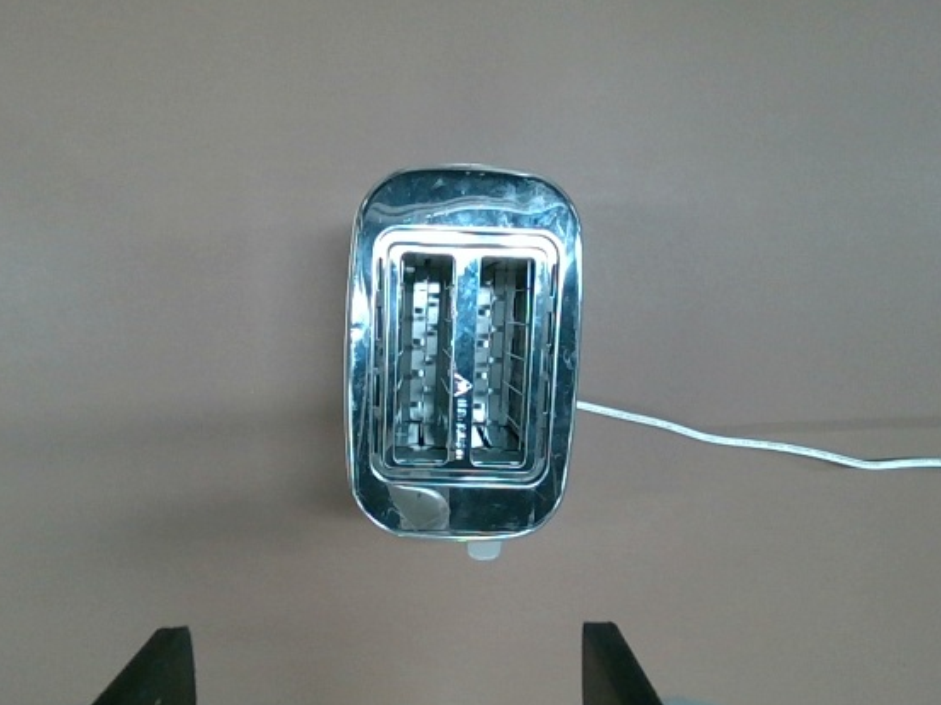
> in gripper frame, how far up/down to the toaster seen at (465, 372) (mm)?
Go 43mm up.
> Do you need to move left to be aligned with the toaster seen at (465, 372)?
No.
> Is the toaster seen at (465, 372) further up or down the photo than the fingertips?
The toaster seen at (465, 372) is further up in the photo.
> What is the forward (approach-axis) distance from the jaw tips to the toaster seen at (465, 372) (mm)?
Around 284mm forward.
